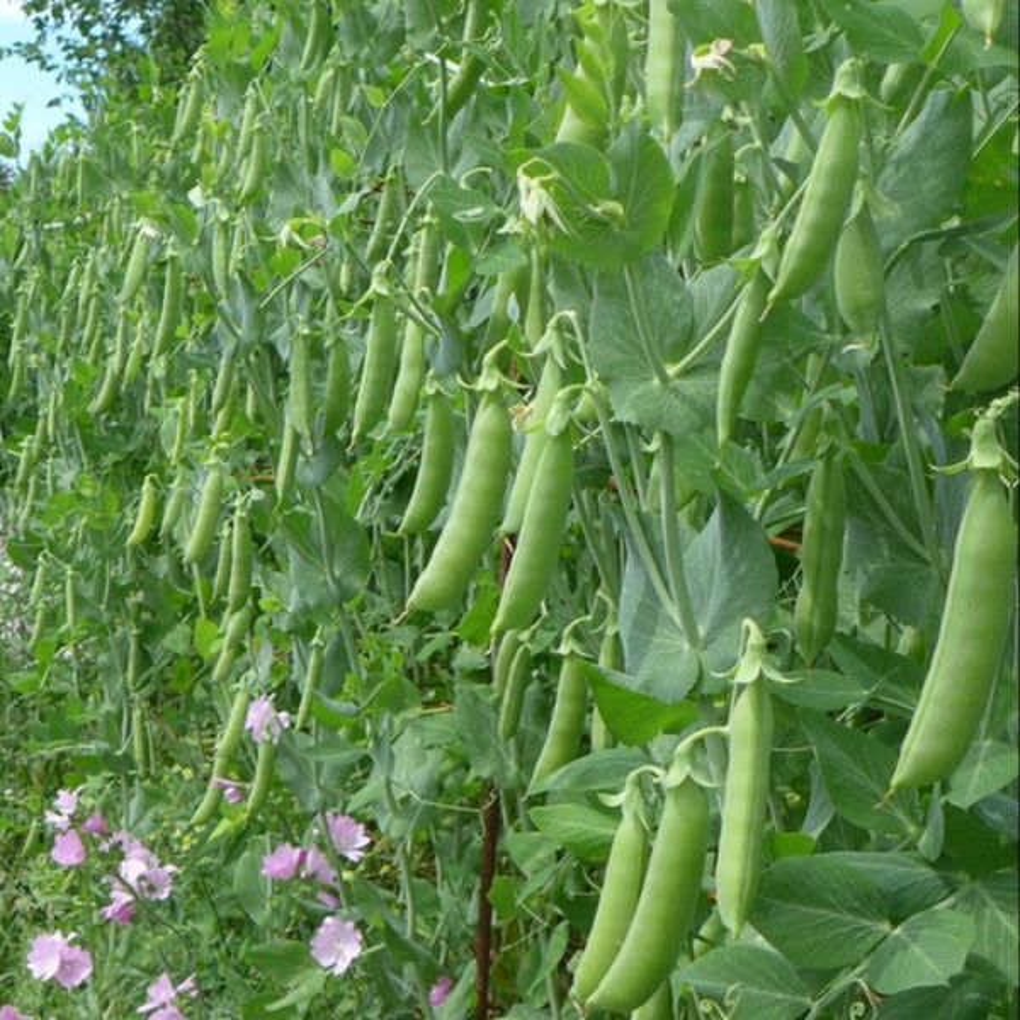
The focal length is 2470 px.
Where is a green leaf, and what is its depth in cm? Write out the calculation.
Position in the image: (927, 164)
Opposite edges: (901, 238), (951, 92)
Size in pixels = sqrt((951 - 901)^2 + (238 - 92)^2) = 154 px
True size: about 4.6 cm
Depth = focal length * true size / size in pixels = 2470 * 4.6 / 154 = 73.8 cm
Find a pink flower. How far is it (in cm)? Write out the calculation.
Position in the image: (58, 959)
Opposite edges: (31, 949), (90, 973)
Size in pixels = sqrt((90 - 31)^2 + (973 - 949)^2) = 64 px
True size: about 3.9 cm
Depth = focal length * true size / size in pixels = 2470 * 3.9 / 64 = 150.5 cm
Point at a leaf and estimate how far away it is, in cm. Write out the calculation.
Position in the image: (714, 604)
Opposite edges: (638, 689), (757, 522)
Size in pixels = sqrt((757 - 638)^2 + (689 - 522)^2) = 205 px
True size: about 6.7 cm
Depth = focal length * true size / size in pixels = 2470 * 6.7 / 205 = 80.7 cm
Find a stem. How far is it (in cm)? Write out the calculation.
Position in the image: (910, 446)
Opposite edges: (883, 310), (944, 578)
Size in pixels = sqrt((944 - 883)^2 + (578 - 310)^2) = 275 px
True size: about 8.4 cm
Depth = focal length * true size / size in pixels = 2470 * 8.4 / 275 = 75.4 cm
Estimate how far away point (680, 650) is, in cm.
81.6
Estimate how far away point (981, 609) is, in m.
0.64
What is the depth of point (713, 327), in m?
0.80
